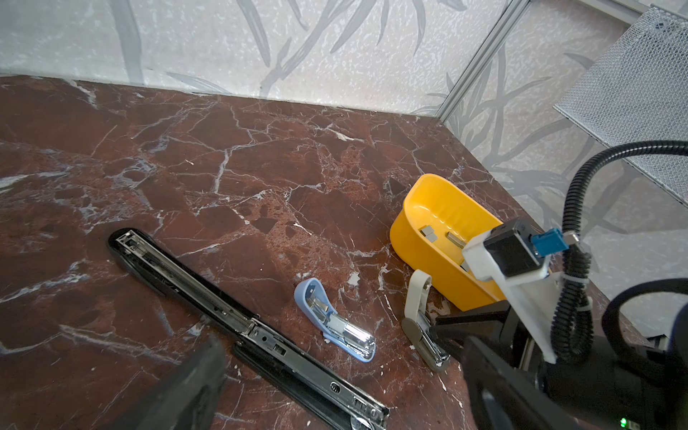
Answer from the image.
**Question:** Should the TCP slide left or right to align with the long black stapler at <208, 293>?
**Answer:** left

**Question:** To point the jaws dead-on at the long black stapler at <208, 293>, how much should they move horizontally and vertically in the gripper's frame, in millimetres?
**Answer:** left 118 mm, then down 68 mm

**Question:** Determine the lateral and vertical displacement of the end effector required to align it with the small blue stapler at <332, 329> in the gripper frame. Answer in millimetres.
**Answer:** left 8 mm, then down 121 mm

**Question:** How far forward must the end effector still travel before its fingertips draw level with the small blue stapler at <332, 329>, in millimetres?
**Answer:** approx. 109 mm

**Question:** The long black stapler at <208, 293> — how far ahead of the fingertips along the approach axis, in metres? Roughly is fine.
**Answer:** approx. 0.10 m

